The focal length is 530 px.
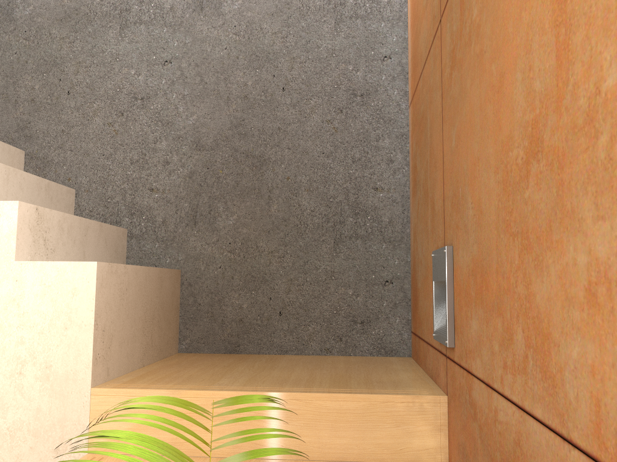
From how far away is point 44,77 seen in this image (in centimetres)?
249

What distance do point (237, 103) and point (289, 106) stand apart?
236 mm

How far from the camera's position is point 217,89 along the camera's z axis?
242cm

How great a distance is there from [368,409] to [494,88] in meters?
0.91

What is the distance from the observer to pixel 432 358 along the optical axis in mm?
1699

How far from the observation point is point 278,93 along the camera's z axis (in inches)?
94.6

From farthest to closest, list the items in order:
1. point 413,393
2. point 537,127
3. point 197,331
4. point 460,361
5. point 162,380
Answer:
point 197,331 → point 162,380 → point 413,393 → point 460,361 → point 537,127

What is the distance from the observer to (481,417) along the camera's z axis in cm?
109

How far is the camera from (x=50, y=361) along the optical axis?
1.54m

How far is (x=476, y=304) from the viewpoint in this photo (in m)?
1.14

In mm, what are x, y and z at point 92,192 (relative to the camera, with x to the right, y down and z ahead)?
(-976, -176, 2415)

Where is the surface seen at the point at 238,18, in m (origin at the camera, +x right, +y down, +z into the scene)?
(-0.32, -0.97, 2.45)

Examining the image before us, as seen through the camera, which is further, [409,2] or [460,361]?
[409,2]

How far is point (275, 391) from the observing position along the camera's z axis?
4.91 feet

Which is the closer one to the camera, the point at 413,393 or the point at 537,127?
the point at 537,127

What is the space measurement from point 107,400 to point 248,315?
0.86m

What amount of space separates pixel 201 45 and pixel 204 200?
2.36 feet

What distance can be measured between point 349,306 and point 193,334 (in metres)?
0.68

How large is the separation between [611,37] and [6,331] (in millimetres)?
1633

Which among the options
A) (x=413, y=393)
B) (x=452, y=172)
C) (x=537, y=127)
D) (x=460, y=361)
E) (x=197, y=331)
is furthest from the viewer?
(x=197, y=331)

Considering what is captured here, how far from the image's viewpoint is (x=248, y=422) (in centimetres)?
148

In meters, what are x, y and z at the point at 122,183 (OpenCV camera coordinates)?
(-0.84, -0.22, 2.41)
